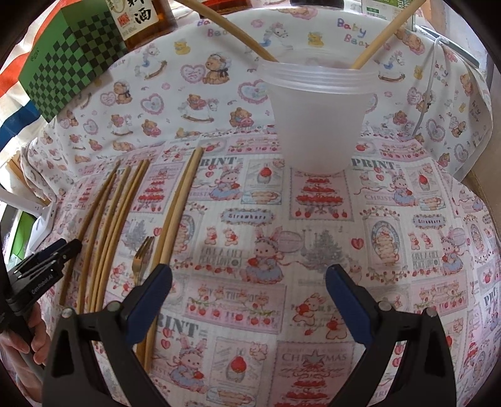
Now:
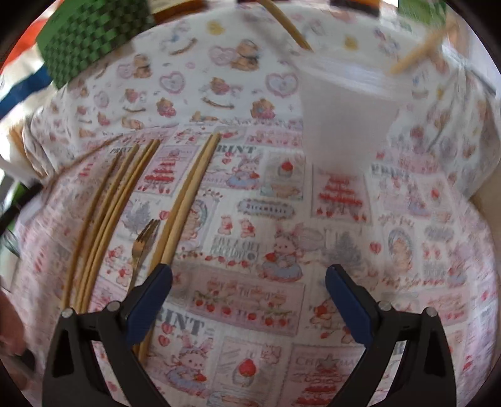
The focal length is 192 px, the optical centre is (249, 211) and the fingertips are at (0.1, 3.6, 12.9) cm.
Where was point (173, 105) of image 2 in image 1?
[156, 125]
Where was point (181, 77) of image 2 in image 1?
[159, 98]
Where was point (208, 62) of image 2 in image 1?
[181, 81]
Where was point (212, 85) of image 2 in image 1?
[189, 102]
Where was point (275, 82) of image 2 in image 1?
[247, 90]
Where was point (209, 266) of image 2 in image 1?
[199, 274]
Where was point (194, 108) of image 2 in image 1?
[176, 125]
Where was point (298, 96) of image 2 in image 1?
[270, 102]
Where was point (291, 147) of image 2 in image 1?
[270, 153]
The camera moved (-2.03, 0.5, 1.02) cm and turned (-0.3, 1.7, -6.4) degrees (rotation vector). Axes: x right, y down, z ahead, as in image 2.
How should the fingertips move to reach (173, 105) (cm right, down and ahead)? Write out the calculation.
Same point in image 1: (156, 125)
Lens distortion: too large to triangulate
Estimated depth ≈ 21.0 cm
Right of the camera ≈ -10.1 cm
Down from the camera ≈ -14.0 cm
Offset = (right, down, depth) − fingertips = (-10.1, -14.0, 21.0) − (0.1, 3.6, 12.9) = (-10.2, -17.6, 8.1) cm
Between the fingers? no
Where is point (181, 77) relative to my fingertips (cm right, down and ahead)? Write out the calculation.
Same point in image 1: (159, 98)
Lens distortion: too large to triangulate
Estimated depth ≈ 17.4 cm
Right of the camera ≈ -7.9 cm
Down from the camera ≈ -15.6 cm
Offset = (right, down, depth) − fingertips = (-7.9, -15.6, 17.4) − (0.1, 3.6, 12.9) = (-8.0, -19.2, 4.5) cm
Between the fingers? no
